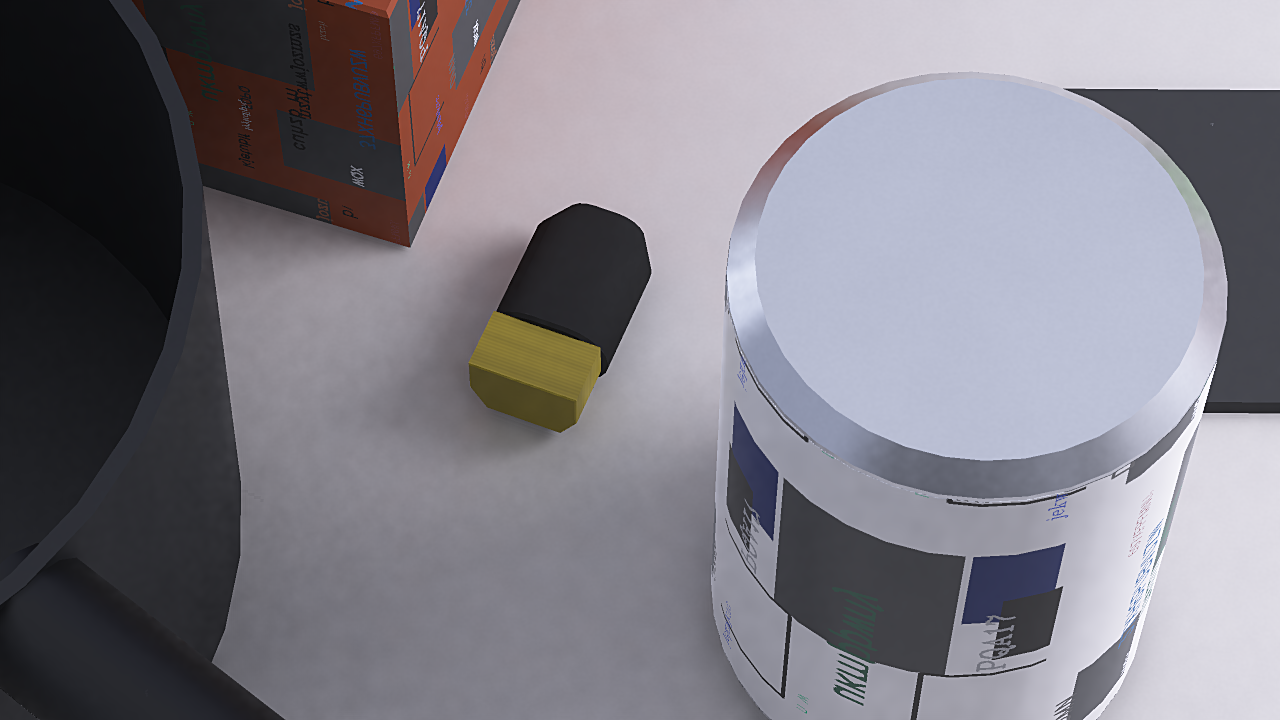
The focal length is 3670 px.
Say whether the plug at (561, 316) is located less than 100 cm from the camera that shot this.

yes

Compare the depth of the can at (956, 403) and point (565, 155). Which is farther? Tell me briefly.

Point (565, 155) is the farther one.

What is the depth value of point (1225, 359)? Tell me briefly.

It's 65.3 cm away.

Tell me if point (168, 11) is nearer to the camera than 40 cm.

no

Is point (1037, 267) farther from the camera than point (709, 696)?

no

Please determine how far apart the plug at (561, 316) and point (709, 696) are. Tell me briefly.

The distance is about 7.2 cm.

Checking: how far is the can at (956, 403) from point (1225, 359)? Tell me briefly.

~14.0 cm

How far away from the viewer does point (1270, 622) sit? Tell me briefly.

Its depth is about 63.2 cm.

